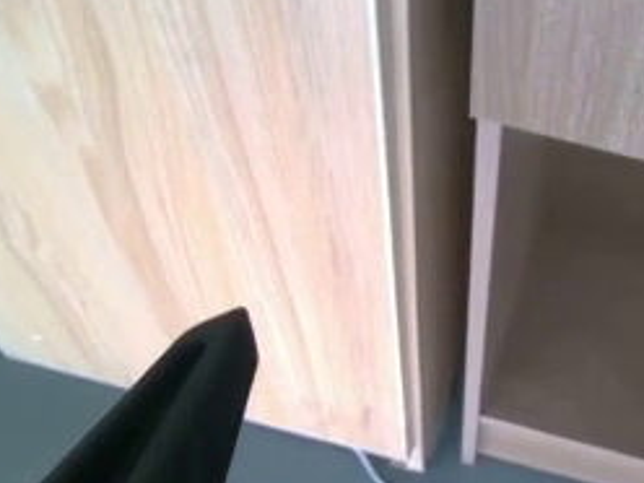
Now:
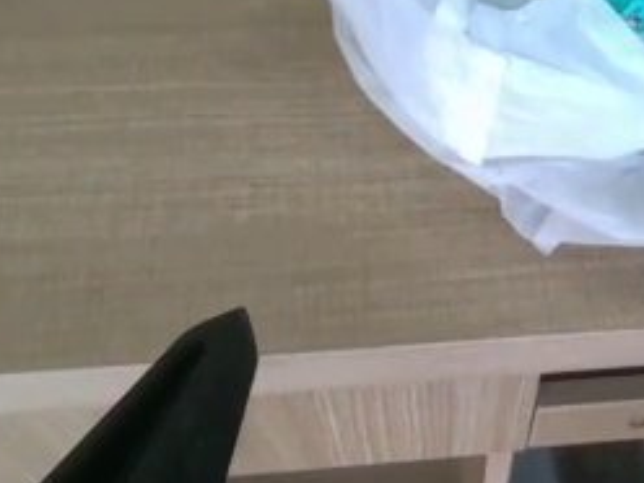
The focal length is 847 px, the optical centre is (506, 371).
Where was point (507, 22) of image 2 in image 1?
out of view
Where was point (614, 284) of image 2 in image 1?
out of view
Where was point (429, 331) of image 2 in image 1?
out of view
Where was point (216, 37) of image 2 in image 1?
out of view
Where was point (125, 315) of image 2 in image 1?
out of view
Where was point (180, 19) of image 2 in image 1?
out of view
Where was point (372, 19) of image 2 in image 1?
out of view
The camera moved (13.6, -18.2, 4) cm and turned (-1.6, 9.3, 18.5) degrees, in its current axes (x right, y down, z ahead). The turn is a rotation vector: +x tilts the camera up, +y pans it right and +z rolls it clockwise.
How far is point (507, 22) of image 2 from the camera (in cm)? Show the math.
Same point in image 1: out of view, so can't triangulate
Depth by eye ≈ 26.0 cm
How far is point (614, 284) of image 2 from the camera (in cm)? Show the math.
Same point in image 1: out of view, so can't triangulate
Depth by eye ≈ 30.9 cm
